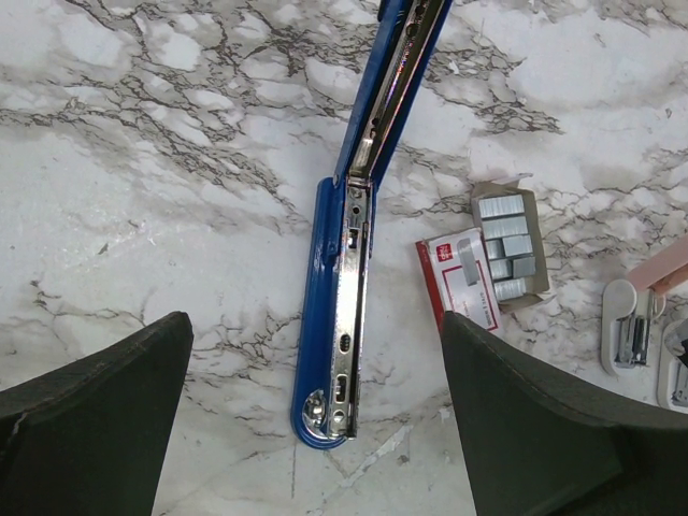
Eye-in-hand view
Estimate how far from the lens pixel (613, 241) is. about 33.4 centimeters
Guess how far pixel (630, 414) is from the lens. about 7.0 centimeters
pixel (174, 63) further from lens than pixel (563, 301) no
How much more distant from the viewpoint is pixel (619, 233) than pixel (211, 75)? about 7.4 centimeters
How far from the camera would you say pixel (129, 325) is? about 23.9 centimeters
